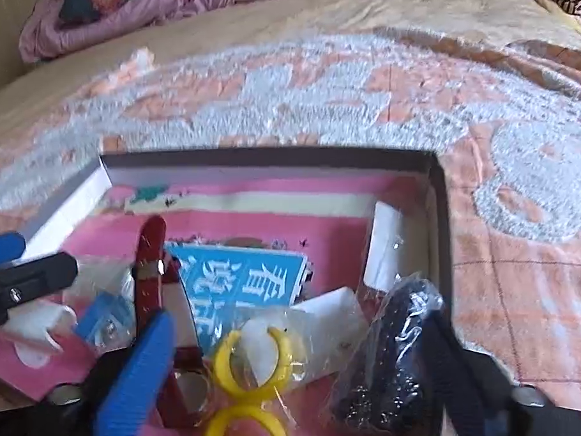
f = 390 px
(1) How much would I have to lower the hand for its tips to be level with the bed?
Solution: 6.6 cm.
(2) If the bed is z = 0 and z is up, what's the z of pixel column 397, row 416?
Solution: 2.4 cm.
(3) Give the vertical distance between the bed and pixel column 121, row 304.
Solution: 3.7 cm.
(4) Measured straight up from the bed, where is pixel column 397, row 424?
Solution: 2.3 cm.
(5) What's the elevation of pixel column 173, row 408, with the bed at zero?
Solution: 2.0 cm.
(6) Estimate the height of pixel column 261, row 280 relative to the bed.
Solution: 0.0 cm.
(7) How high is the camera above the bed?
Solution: 17.5 cm.
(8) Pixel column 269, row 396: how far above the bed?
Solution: 2.5 cm.
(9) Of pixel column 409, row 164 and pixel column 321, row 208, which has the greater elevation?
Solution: Pixel column 409, row 164.
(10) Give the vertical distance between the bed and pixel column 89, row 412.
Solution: 10.7 cm.
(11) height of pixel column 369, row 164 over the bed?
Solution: 2.2 cm.
